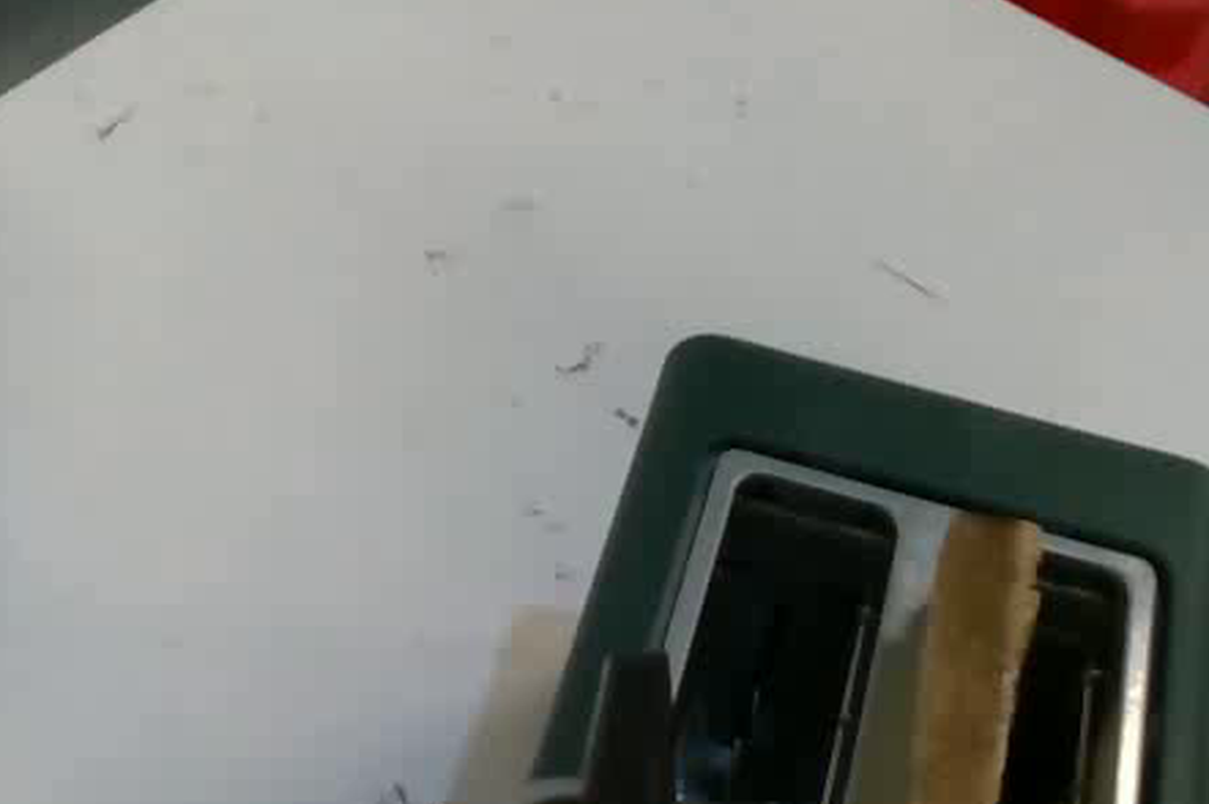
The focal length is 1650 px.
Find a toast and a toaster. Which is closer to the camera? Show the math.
Toast: at (975, 720), depth ≈ 24.8 cm
Toaster: at (936, 438), depth ≈ 34.1 cm
Compare the depths: 24.8 < 34.1
Answer: toast
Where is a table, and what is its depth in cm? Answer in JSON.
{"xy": [406, 162], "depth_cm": 60.0}
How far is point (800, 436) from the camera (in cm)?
33.8
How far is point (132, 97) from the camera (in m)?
0.601
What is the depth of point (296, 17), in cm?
63.9
